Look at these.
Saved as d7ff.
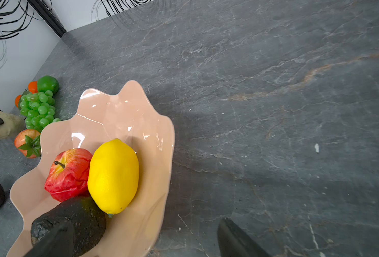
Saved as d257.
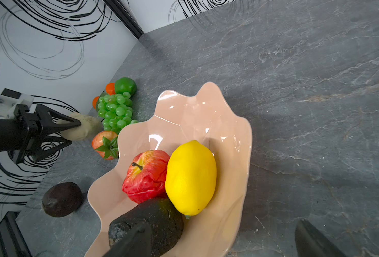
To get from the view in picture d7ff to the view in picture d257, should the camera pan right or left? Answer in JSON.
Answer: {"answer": "left"}
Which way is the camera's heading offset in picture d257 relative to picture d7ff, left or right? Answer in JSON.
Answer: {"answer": "left"}
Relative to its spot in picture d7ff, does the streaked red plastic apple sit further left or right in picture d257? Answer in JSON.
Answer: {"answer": "right"}
